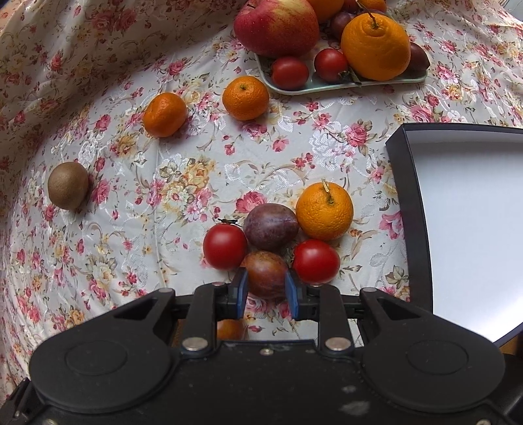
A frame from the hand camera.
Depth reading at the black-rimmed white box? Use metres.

0.183 m.

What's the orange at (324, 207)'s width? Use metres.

0.041 m.

